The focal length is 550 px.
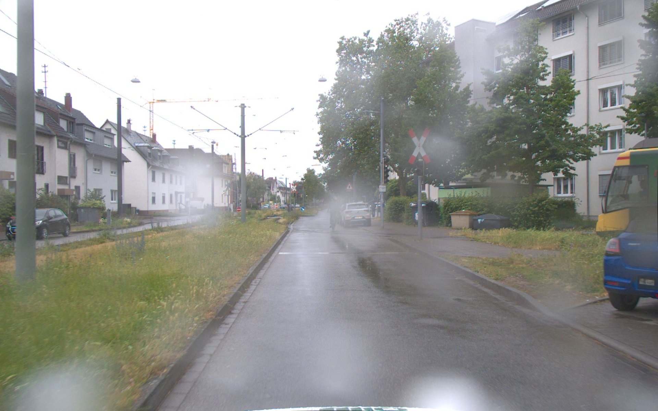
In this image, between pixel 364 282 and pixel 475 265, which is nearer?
pixel 364 282

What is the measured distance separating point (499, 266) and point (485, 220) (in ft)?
50.5

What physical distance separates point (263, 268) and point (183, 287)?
5538mm

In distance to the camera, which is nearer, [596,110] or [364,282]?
[364,282]

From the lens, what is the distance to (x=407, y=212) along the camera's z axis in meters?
35.5

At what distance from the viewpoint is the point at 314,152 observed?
6168 cm

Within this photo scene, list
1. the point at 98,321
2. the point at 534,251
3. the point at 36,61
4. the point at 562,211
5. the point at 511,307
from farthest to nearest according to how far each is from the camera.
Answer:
the point at 562,211 → the point at 534,251 → the point at 36,61 → the point at 511,307 → the point at 98,321

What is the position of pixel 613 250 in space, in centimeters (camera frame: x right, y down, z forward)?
(377, 62, 746)

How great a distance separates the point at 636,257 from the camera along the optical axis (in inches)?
282

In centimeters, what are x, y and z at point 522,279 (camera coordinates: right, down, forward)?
(362, 143, 1067)

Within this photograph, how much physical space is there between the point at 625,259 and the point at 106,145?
2316 inches

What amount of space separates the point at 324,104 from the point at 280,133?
2482cm

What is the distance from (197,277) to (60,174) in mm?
41150

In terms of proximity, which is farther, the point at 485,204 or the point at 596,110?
the point at 596,110

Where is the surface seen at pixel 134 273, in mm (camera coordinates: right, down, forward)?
(-3411, 1157, 9461)

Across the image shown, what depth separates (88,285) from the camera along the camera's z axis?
7.93 m

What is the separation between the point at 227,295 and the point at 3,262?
374 inches

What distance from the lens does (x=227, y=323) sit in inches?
277

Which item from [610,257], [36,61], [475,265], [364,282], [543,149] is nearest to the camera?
[610,257]

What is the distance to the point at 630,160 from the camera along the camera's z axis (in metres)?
17.4

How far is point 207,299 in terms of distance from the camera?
737 centimetres

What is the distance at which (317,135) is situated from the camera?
6044cm

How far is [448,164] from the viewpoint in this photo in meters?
36.3
